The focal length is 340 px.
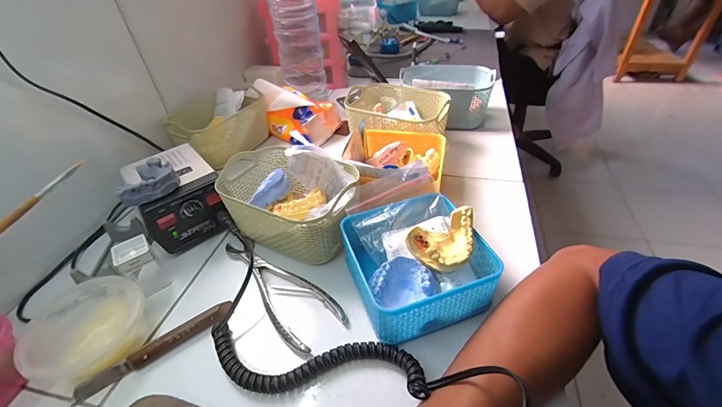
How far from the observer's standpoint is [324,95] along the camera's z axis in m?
0.715

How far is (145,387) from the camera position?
1.020ft

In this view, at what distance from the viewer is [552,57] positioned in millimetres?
1457

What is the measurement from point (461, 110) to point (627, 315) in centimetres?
43.5

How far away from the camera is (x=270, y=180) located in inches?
16.98

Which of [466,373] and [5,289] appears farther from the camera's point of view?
[5,289]

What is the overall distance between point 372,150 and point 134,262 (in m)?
0.351

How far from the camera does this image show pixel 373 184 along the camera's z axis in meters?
0.385

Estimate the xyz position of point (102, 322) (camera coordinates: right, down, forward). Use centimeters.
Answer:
(-26.2, 12.0, 34.1)

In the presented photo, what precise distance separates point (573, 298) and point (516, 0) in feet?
4.498

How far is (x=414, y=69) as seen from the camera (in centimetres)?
66.5

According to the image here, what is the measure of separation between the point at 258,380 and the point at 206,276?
0.161 m

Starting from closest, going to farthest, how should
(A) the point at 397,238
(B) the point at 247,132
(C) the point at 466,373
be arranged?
(C) the point at 466,373 → (A) the point at 397,238 → (B) the point at 247,132

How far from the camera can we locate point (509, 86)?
1657 millimetres

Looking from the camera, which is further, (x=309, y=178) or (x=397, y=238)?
(x=309, y=178)

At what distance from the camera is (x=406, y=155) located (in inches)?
20.21

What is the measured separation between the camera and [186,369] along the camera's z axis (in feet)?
1.038

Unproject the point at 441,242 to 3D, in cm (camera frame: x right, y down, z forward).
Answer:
(8.3, 4.0, 34.8)

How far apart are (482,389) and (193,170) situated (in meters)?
0.406

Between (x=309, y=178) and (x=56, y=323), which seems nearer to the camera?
(x=56, y=323)

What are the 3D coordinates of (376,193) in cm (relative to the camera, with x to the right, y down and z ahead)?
(1.7, -1.2, 38.7)

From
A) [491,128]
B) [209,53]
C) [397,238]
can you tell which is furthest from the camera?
[209,53]

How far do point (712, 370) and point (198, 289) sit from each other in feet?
1.479
